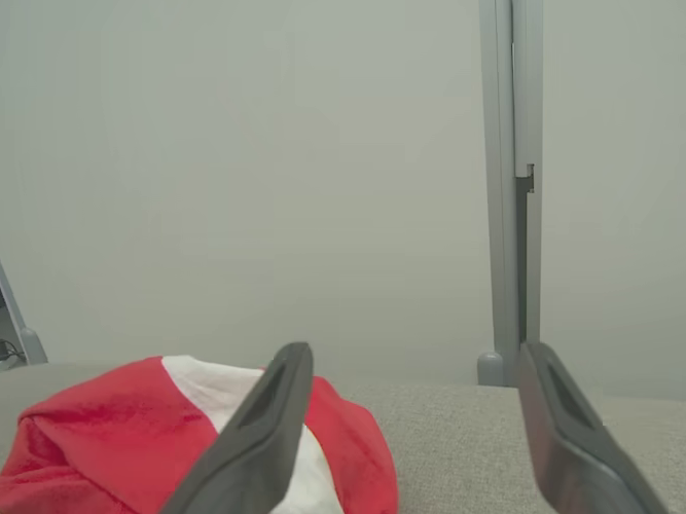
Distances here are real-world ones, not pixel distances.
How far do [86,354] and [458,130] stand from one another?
830 mm

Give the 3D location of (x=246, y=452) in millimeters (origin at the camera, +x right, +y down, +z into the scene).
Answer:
(-15, 30, 77)

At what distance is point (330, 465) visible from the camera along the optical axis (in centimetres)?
20.8

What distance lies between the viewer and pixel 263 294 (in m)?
0.825

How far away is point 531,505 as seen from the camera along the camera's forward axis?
246 mm

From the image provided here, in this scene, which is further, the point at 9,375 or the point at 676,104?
the point at 9,375

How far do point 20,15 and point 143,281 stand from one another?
43.2 centimetres

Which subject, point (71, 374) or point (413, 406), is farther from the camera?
point (71, 374)

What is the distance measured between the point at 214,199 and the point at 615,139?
0.563 metres

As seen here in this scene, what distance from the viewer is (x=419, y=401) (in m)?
0.385

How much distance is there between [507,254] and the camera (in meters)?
0.649

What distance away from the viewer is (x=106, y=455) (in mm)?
224

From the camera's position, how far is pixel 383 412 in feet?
1.218

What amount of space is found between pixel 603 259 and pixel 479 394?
307 millimetres

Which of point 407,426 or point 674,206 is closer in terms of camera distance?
point 407,426

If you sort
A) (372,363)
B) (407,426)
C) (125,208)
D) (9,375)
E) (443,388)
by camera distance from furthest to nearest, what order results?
(125,208)
(372,363)
(9,375)
(443,388)
(407,426)

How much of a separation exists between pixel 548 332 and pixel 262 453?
2.080 ft

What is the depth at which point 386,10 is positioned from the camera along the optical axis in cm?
63.2

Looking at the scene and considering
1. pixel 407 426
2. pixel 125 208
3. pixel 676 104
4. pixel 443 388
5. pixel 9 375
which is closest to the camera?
pixel 407 426

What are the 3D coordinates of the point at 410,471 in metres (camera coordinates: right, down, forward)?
(0.040, 0.129, 0.290)

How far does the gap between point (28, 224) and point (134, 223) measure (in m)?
0.242

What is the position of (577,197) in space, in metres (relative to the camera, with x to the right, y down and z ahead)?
(0.280, -0.072, 0.587)

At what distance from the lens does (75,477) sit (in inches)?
8.75
